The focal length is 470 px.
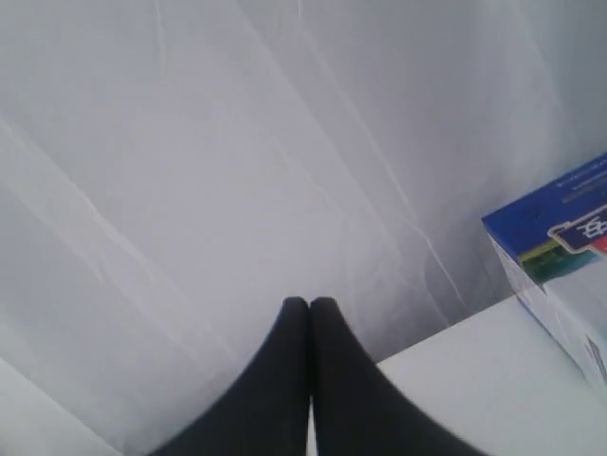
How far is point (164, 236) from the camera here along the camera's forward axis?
59.1cm

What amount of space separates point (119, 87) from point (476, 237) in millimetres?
485

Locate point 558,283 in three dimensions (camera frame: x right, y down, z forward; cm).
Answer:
(24.5, 7.3, 45.1)

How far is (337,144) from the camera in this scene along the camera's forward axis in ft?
1.837

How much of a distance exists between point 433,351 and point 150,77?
0.496 m

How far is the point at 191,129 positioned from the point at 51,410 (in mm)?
486

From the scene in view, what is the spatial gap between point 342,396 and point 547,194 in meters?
0.592

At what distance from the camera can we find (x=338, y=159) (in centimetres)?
56.8

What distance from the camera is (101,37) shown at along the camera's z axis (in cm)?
48.2

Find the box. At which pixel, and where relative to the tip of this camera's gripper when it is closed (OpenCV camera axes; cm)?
(560, 237), offset (27.5, 0.0, 38.6)

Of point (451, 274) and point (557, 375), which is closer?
point (557, 375)

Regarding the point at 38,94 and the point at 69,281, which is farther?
the point at 69,281

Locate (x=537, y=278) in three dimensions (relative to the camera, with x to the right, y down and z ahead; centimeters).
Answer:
(23.5, 7.2, 47.1)

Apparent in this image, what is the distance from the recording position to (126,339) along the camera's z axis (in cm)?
65.6

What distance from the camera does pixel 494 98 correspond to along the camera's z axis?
1.832 ft

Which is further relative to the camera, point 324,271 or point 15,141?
point 324,271

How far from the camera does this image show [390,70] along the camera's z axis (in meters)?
0.529

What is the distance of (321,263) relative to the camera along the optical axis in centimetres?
63.3
